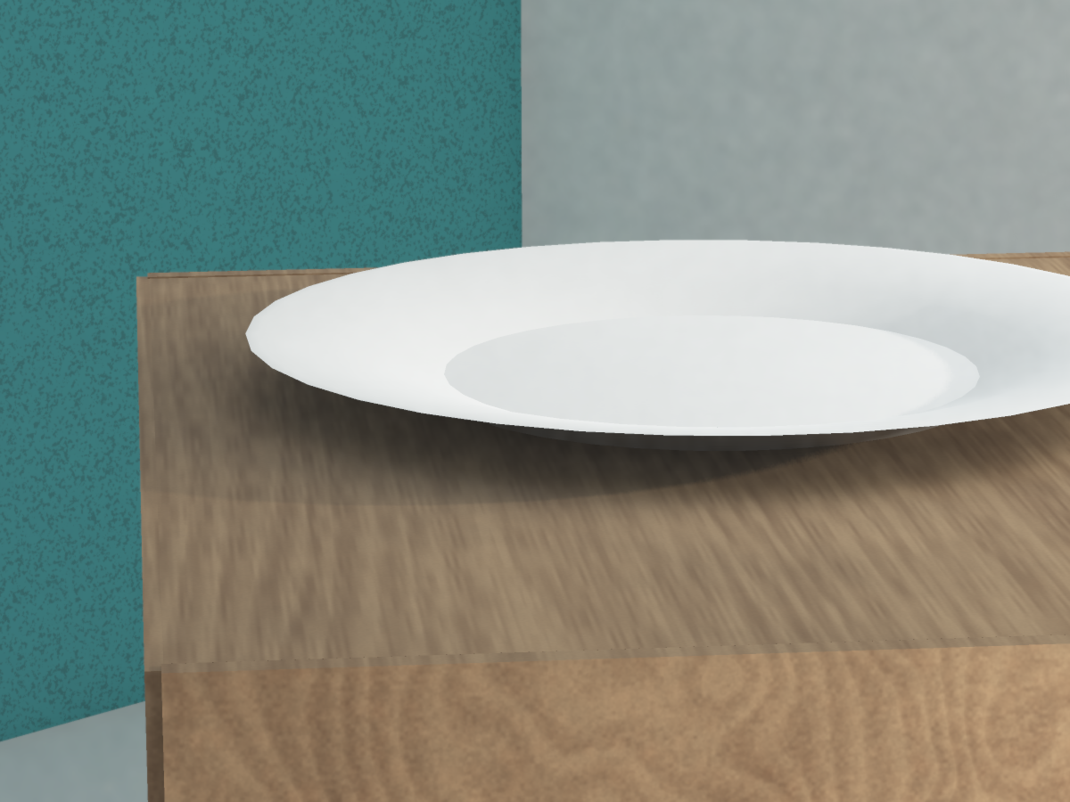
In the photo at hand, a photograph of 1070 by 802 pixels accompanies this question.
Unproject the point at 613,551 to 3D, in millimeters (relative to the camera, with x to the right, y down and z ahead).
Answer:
(18, 35, 919)

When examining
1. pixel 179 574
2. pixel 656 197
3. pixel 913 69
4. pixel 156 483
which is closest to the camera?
pixel 179 574

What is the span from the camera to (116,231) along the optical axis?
4.634m

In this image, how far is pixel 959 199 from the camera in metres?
4.604

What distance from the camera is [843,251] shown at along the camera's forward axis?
119.0 centimetres

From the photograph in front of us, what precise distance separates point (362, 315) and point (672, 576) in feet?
0.795

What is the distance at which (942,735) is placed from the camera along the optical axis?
2.772ft

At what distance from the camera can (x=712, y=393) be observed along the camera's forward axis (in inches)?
41.64

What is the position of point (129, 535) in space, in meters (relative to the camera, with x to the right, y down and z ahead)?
(-0.480, 0.159, 4.722)

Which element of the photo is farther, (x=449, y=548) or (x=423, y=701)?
(x=449, y=548)

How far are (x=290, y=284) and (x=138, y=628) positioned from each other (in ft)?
11.710

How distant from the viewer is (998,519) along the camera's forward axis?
94.6 centimetres

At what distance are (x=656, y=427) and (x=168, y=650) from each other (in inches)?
7.36

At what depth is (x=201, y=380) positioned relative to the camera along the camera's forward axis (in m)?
1.093

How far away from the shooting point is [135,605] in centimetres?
474.7

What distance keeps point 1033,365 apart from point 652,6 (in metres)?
3.857

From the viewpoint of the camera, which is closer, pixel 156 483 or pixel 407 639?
pixel 407 639
